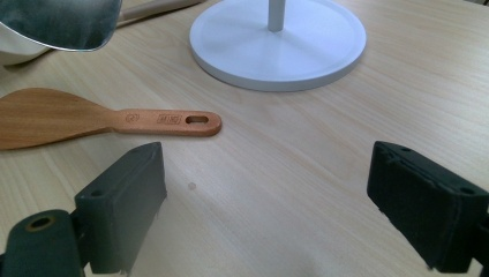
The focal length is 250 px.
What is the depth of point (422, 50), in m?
0.28
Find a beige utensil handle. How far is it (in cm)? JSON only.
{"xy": [175, 122], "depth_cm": 21.4}
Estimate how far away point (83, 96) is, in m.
0.25
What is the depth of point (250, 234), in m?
0.16
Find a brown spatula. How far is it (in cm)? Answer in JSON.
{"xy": [46, 115], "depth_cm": 23.0}
